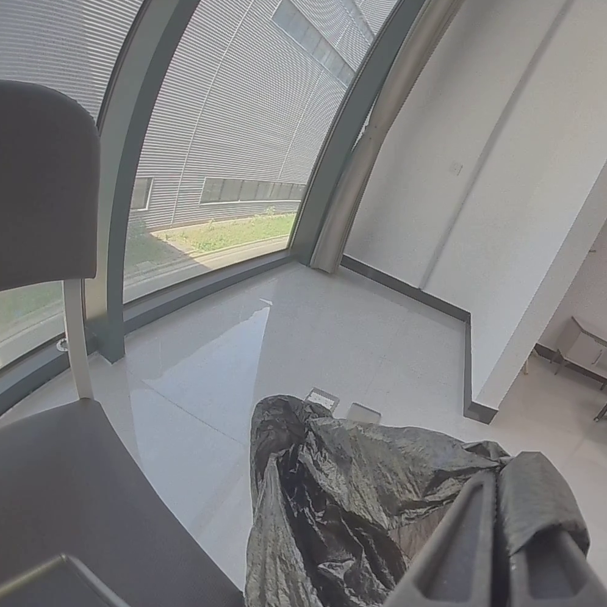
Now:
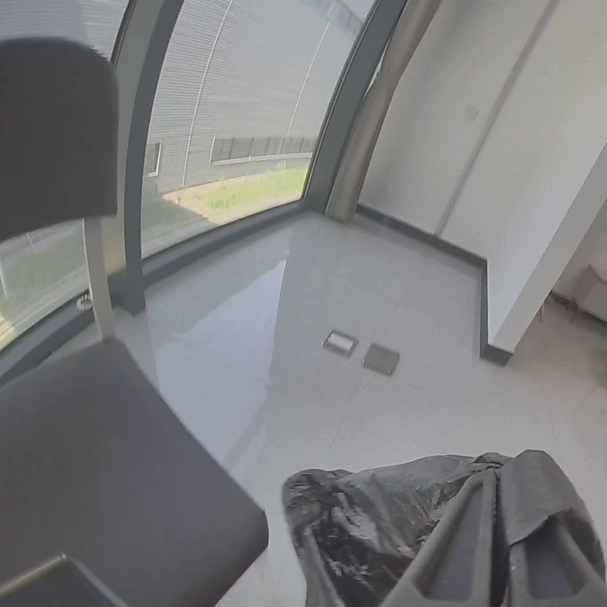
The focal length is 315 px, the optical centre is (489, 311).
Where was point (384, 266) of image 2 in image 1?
[367, 320]
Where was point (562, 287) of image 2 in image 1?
[546, 339]
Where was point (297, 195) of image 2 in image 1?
[283, 244]
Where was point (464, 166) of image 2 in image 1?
[449, 220]
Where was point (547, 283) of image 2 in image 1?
[532, 335]
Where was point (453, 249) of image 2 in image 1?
[437, 303]
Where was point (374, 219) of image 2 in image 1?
[359, 272]
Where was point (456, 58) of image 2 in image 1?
[442, 115]
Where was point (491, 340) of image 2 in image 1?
[475, 396]
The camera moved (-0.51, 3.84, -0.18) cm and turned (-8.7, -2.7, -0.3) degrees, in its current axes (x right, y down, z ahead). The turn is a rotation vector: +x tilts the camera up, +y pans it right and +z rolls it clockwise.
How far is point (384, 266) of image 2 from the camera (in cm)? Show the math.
Match in image 1: (367, 320)
Lens distortion: small
With the camera's turn undone = (367, 320) rotated by (8.7, 2.7, 0.3) degrees = (383, 272)
Parallax in y = 272 − 266 = 6 px, too small to triangulate
Estimated depth ≈ 180.7 cm
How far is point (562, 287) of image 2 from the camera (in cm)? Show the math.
Match in image 1: (546, 339)
Lens distortion: small
With the camera's turn undone = (546, 339) rotated by (8.7, 2.7, 0.3) degrees = (561, 291)
Parallax in y = 291 − 287 = 4 px, too small to triangulate
Estimated depth ≈ 264.3 cm
